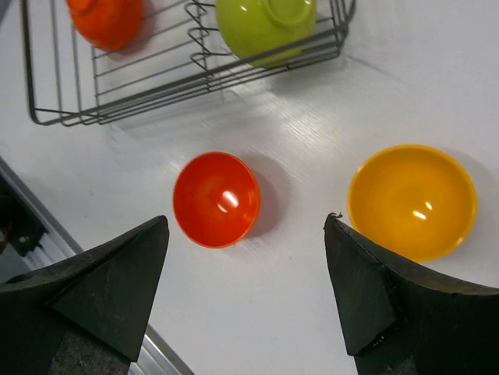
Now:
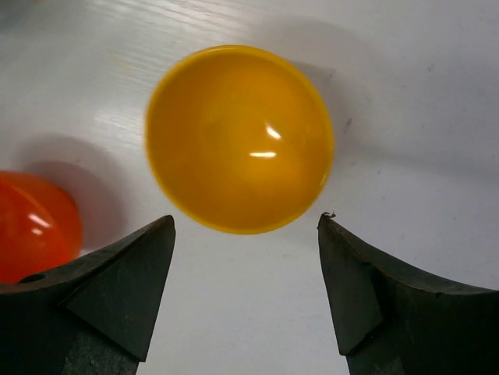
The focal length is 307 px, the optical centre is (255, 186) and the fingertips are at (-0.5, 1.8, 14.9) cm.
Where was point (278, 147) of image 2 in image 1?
[428, 214]
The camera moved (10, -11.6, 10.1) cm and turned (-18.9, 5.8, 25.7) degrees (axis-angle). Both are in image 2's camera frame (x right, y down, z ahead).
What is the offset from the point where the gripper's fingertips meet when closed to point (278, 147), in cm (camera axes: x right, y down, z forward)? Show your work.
In image 1: (428, 214)
Lens distortion: small
Corrected for the turn = (428, 214) rotated by (18.9, -5.8, -25.7) degrees = (372, 42)
Disparity in y = 42 − 147 = -105 px
Pixels from centre = 42 − 186 = -144 px
Depth = (focal length × move down − pixels from centre × move ahead) ÷ disparity = (307 × (-11.6) − (-144) × 10.1) ÷ (-105) = (-3561.2 − (-1454.4)) ÷ (-105) = -2106.8 ÷ (-105) = 20.1 cm
Right of the camera = (x − centre x) × depth ÷ focal length = (278 − 255) × 20.1 ÷ 307 = 1.5 cm
Down from the camera = (y − centre y) × depth ÷ focal length = (147 − 186) × 20.1 ÷ 307 = -2.6 cm
Offset = (right, down, depth) − fingertips = (1.5, -2.6, 20.1) − (-0.5, 1.8, 14.9) = (2.0, -4.4, 5.2) cm
Would the fingertips close on that exact spot? no
